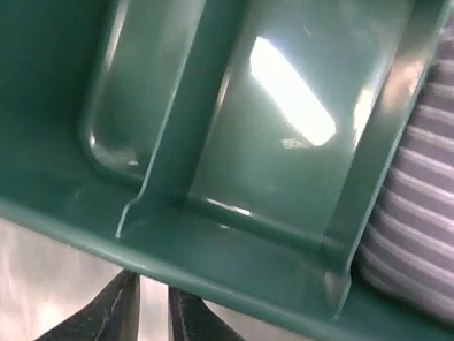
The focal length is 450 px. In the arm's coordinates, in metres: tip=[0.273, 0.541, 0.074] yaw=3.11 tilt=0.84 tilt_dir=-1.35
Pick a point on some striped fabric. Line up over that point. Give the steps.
Striped fabric: pixel (444, 245)
Where the gripper would land: (186, 256)
Error right in the image ≈ 0.086 m
Error up in the image ≈ 0.013 m
Image right, in the arm's axes = (cos(yaw), sin(yaw)) = (cos(3.11), sin(3.11)) = (-1.000, 0.032)
Image up, in the arm's axes = (-sin(yaw), cos(yaw)) = (-0.032, -1.000)
Move = error right × image right + error up × image up = 0.086 × (-1.000, 0.032) + 0.013 × (-0.032, -1.000) = (-0.086, -0.010) m
Target = tip + move = (0.273, 0.541) + (-0.086, -0.010) = (0.187, 0.531) m
Length of the move = √((-0.086)² + (-0.010)²) = 0.087 m
Lined up to begin with (within 0.02 m)? 0.087 ≥ 0.02, so no
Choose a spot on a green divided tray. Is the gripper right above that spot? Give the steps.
Green divided tray: pixel (186, 113)
Where the gripper would land: (186, 256)
Error right in the image ≈ 0.008 m
Error up in the image ≈ 0.054 m
Image right, in the arm's axes = (cos(yaw), sin(yaw)) = (cos(3.11), sin(3.11)) = (-1.000, 0.032)
Image up, in the arm's axes = (-sin(yaw), cos(yaw)) = (-0.032, -1.000)
Move = error right × image right + error up × image up = 0.008 × (-1.000, 0.032) + 0.054 × (-0.032, -1.000) = (-0.010, -0.054) m
Target = tip + move = (0.273, 0.541) + (-0.010, -0.054) = (0.263, 0.487) m
Length of the move = √((-0.010)² + (-0.054)²) = 0.055 m
Lined up (within 0.02 m)? 0.055 ≥ 0.02, so no
